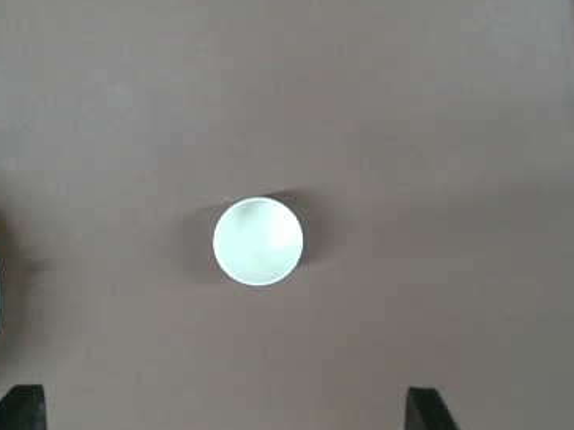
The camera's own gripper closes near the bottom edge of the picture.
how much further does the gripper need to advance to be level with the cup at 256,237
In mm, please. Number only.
407
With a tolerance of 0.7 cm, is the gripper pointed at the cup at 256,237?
No.
